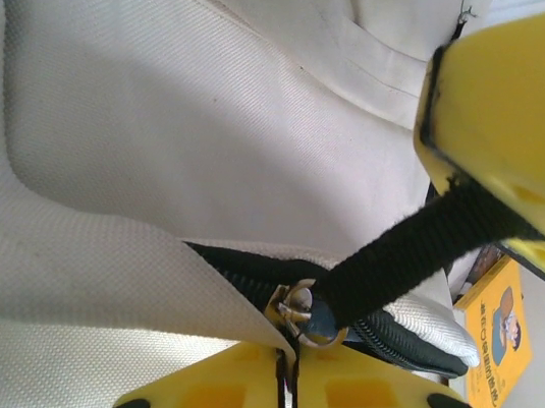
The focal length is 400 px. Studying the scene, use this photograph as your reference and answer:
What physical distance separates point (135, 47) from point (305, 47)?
7.9 cm

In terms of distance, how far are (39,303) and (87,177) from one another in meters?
0.053

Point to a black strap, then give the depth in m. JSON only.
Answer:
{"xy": [414, 252], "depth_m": 0.063}

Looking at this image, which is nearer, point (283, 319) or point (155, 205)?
point (283, 319)

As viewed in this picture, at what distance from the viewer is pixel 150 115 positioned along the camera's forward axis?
12.7 centimetres

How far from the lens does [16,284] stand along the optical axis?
0.233ft

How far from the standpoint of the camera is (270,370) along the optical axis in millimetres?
72

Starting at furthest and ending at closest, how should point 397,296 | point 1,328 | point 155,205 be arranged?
point 155,205, point 1,328, point 397,296

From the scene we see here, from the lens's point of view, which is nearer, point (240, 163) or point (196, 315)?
point (196, 315)

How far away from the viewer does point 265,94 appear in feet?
0.529

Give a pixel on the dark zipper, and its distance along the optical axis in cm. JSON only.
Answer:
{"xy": [393, 334], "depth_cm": 10.6}

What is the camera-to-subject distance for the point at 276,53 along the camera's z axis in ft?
0.540

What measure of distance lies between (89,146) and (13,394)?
67mm

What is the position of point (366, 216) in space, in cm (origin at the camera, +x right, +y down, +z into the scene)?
(5.4, 0.7, 22.9)

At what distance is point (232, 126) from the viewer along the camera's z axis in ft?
0.495

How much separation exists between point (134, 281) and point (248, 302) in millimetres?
22

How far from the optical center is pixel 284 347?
8.0cm

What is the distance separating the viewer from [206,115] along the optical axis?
141 mm

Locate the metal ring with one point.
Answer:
(302, 313)

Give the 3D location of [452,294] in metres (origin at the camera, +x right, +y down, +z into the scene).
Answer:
(0.180, 0.090, 0.393)
